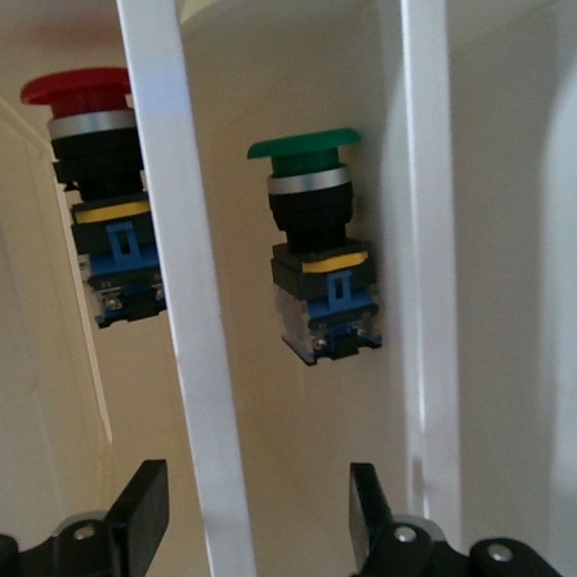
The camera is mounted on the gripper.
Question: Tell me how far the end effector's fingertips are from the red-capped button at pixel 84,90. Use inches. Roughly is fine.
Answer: Approximately 5 in.

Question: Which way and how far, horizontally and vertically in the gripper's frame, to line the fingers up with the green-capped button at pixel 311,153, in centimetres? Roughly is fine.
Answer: 2 cm right, 11 cm up.

